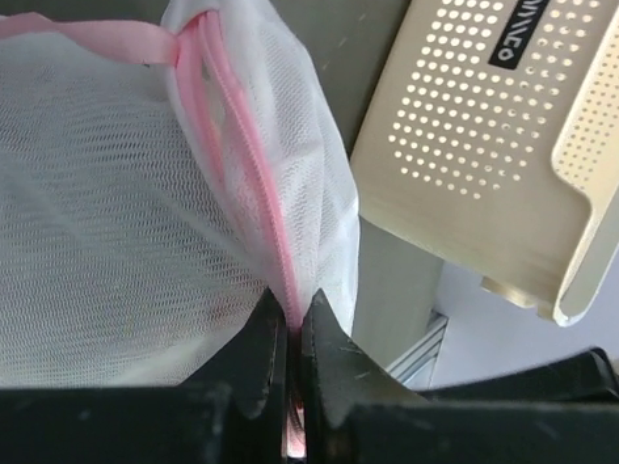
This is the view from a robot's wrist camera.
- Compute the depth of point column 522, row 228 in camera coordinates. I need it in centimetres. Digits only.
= 35.0
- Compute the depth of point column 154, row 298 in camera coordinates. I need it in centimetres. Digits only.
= 14.2
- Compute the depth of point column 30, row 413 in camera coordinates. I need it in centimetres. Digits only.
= 3.3
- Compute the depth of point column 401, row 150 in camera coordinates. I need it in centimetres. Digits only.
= 40.8
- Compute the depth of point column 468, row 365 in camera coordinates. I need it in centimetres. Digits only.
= 85.7
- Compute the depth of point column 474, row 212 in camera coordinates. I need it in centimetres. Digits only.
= 37.3
